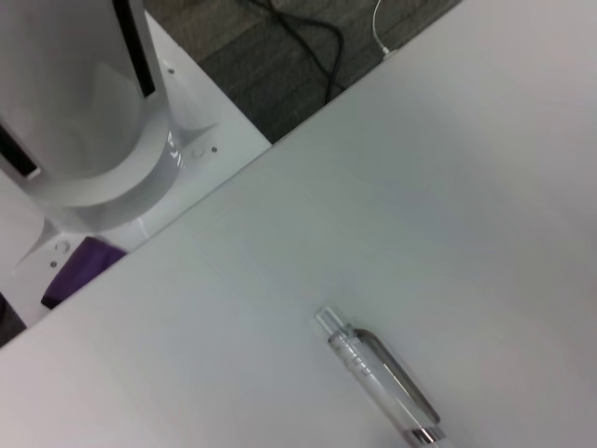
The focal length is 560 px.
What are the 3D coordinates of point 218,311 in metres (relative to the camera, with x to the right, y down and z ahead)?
(-0.034, 0.034, 0.221)

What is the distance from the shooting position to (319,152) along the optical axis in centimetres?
24.7

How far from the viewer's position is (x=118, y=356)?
212 mm

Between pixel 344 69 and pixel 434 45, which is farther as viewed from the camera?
pixel 344 69

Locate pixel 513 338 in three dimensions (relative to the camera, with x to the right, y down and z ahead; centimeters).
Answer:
(8.3, 4.5, 22.7)

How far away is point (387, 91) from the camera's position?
26.0 cm

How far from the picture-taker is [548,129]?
0.261 m

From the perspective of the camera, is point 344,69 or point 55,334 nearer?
point 55,334

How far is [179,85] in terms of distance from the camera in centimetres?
81.8

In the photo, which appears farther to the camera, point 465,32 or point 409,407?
point 465,32

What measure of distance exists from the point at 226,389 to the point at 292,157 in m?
0.100

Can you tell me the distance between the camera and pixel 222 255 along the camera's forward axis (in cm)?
22.8

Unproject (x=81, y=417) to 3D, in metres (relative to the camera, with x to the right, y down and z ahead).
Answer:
(-0.080, 0.069, 0.204)

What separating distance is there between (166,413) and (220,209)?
0.081 m

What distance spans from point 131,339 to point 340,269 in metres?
0.085

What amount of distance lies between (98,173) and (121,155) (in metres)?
0.035

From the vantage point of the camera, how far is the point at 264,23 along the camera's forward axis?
1167 millimetres

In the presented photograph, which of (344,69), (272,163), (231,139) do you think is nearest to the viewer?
(272,163)

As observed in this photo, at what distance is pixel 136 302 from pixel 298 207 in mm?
75

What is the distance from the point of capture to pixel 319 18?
1183 millimetres

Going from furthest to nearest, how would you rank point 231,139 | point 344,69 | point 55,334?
1. point 344,69
2. point 231,139
3. point 55,334

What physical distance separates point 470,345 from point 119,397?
135mm

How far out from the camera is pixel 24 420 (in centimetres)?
20.2
